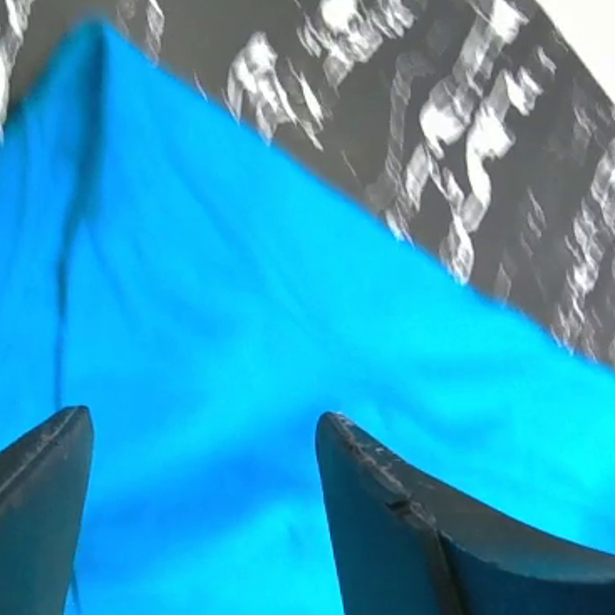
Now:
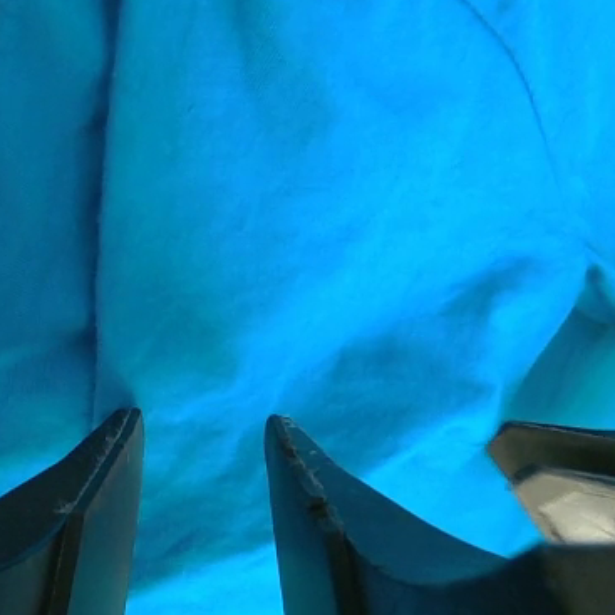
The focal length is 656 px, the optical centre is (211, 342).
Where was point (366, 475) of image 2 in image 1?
[231, 531]
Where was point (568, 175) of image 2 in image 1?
[343, 347]
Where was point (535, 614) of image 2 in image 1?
on the gripper
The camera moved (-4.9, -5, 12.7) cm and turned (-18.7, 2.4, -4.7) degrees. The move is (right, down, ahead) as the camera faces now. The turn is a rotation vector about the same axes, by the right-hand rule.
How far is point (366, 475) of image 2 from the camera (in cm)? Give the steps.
Match in image 1: (231, 531)
Lens distortion: small
With the camera's turn undone = (231, 531) rotated by (18.7, -2.4, 4.7) degrees = (197, 312)
Shift in x = 197 - 366 = -169 px
Pixels from centre = 197 - 211 = -14 px
Depth = (focal length · move right - pixels from centre · move ahead) / shift = (656 · (-4.9) - (-14) · 12.7) / (-169) = (-3214.4 - (-177.8)) / (-169) = -3036.6 / (-169) = 18.0 cm
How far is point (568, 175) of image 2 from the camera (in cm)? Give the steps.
Match in image 1: (343, 347)
Lens distortion: small
With the camera's turn undone = (343, 347) rotated by (18.7, -2.4, 4.7) degrees = (328, 137)
Shift in x = 328 - 568 = -240 px
Pixels from centre = 328 - 211 = 117 px
Depth = (focal length · move right - pixels from centre · move ahead) / shift = (656 · (-4.9) - 117 · 12.7) / (-240) = (-3214.4 - 1485.9) / (-240) = -4700.3 / (-240) = 19.6 cm
